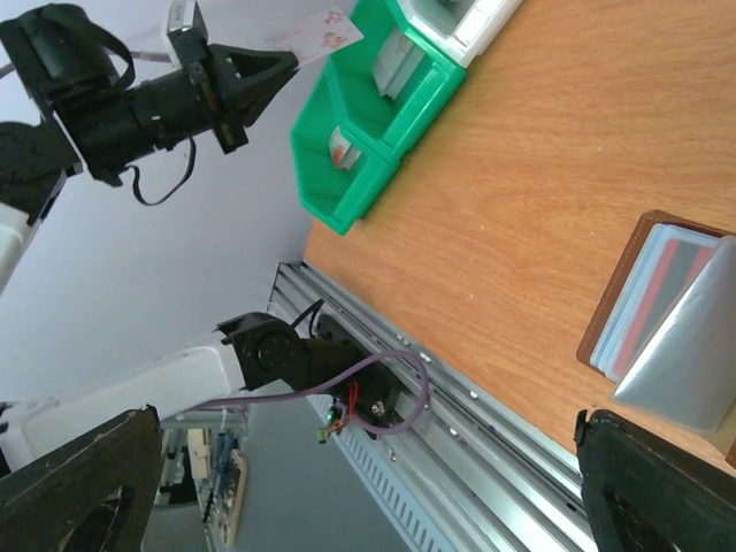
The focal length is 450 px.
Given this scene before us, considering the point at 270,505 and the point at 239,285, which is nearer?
the point at 270,505

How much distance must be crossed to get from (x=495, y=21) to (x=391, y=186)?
0.672ft

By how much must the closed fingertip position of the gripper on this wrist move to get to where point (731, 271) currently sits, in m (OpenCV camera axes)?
(0.168, -0.034, 0.110)

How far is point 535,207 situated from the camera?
13.92 inches

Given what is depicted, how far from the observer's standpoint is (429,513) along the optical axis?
393 mm

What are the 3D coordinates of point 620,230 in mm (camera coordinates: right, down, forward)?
(166, -27, 292)

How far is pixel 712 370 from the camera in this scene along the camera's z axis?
217mm

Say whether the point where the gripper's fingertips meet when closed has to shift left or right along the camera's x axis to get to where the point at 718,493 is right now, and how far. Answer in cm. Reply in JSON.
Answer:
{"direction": "right", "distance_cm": 4.6}

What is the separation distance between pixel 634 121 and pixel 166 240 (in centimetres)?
64.3

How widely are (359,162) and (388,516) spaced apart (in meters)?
0.423

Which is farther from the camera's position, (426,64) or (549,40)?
(426,64)

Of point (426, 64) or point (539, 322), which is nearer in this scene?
point (539, 322)

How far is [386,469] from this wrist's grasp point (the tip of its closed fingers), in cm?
39.4

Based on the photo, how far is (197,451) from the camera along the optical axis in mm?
981

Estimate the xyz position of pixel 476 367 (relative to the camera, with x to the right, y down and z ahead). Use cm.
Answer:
(9.4, 8.0, 38.0)

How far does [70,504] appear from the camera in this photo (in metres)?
0.067

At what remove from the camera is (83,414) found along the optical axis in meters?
0.380

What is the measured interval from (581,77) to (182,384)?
42.4 centimetres

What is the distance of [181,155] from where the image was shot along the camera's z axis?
0.678 metres

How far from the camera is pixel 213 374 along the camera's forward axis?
1.411 feet

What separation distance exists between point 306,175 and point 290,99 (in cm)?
20.4

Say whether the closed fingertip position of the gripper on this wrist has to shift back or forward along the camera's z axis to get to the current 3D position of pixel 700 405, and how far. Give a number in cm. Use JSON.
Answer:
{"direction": "forward", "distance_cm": 12.6}

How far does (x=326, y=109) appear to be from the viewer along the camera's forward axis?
1.986 feet

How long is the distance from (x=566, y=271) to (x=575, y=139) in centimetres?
9.9

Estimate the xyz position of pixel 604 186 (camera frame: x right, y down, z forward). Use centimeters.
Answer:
(16.3, -5.9, 30.6)

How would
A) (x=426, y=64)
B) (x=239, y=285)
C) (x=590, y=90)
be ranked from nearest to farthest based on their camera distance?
1. (x=590, y=90)
2. (x=426, y=64)
3. (x=239, y=285)

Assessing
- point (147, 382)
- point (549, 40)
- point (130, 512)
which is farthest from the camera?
point (147, 382)
